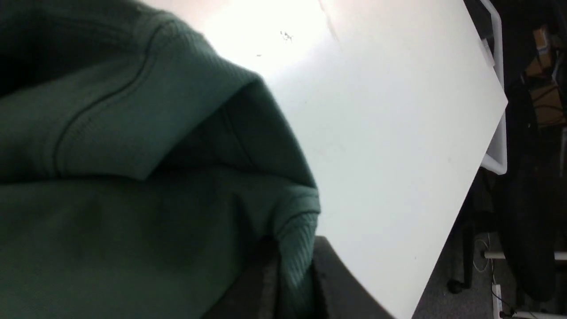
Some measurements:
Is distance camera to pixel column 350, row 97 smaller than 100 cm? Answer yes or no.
yes
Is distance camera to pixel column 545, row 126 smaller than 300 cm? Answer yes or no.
yes
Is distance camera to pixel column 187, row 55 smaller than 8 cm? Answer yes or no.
no
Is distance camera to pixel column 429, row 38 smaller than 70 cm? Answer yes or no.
yes
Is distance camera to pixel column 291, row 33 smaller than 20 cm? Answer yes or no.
no
